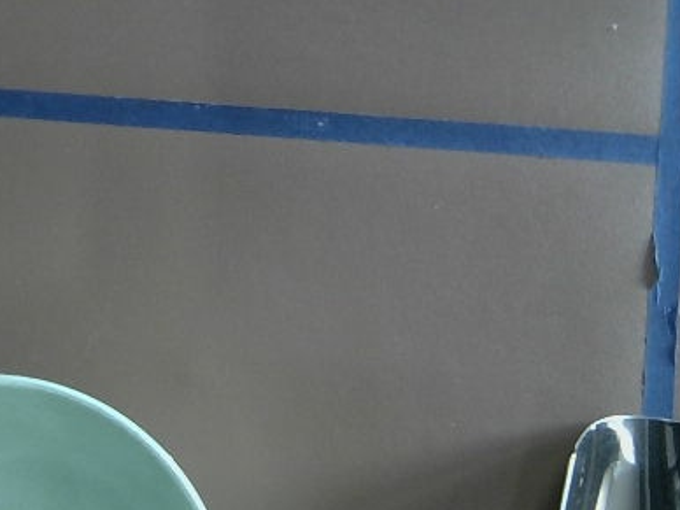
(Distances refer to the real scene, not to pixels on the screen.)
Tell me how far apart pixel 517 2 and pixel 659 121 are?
0.063m

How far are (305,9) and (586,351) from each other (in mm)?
150

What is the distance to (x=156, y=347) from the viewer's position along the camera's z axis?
0.886 feet

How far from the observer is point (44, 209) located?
0.902 ft

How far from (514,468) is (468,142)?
0.110m

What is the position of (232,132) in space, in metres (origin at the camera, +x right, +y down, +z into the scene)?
(-0.037, -0.042, 0.281)

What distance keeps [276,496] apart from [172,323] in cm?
6.8

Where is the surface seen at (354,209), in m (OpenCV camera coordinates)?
(0.005, -0.015, 0.279)

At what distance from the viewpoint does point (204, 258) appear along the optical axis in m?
0.275

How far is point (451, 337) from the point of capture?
0.899ft

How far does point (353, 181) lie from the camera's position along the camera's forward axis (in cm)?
28.0

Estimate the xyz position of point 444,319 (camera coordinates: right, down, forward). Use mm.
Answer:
(35, 22, 275)

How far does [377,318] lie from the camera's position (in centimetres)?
27.4

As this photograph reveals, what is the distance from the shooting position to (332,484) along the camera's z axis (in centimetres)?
26.6

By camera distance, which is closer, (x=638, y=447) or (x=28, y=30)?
(x=638, y=447)

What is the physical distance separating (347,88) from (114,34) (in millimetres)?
84

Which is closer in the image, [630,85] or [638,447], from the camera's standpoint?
[638,447]

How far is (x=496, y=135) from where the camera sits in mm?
284

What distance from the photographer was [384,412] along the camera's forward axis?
0.270 meters

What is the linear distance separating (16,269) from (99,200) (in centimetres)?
3.7
